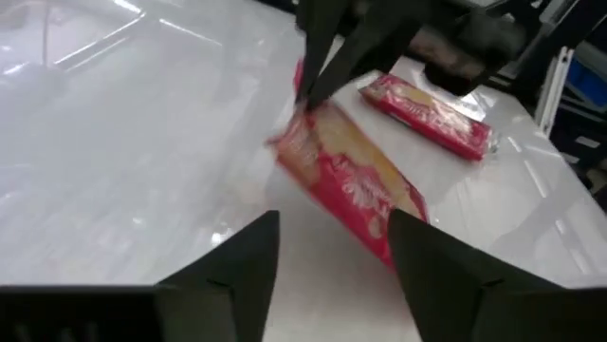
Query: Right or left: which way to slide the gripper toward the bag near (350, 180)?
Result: Right.
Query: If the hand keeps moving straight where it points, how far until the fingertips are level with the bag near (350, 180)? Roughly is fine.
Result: 5 centimetres.
